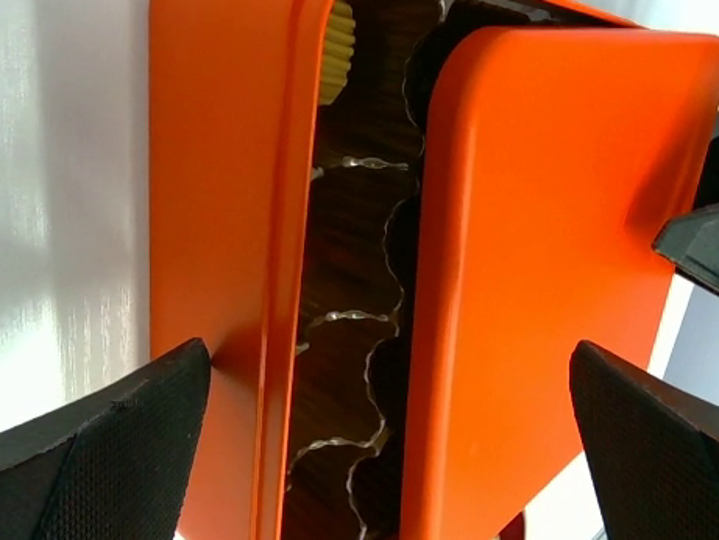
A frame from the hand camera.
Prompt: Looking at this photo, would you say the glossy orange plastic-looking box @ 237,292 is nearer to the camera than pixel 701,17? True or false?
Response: true

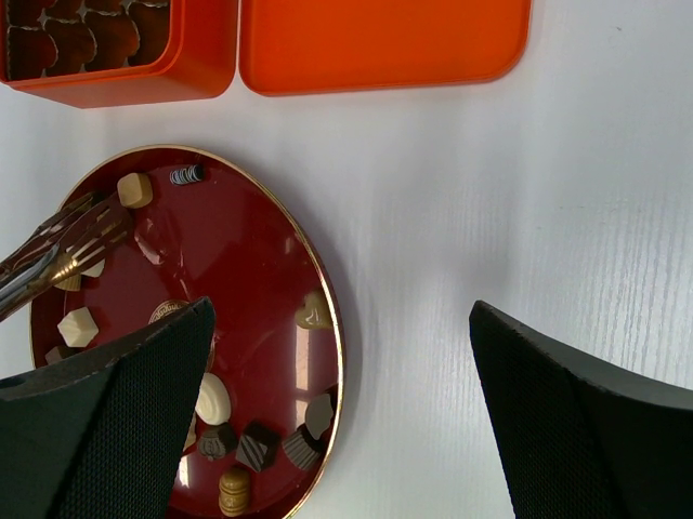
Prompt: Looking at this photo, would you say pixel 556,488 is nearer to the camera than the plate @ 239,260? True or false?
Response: true

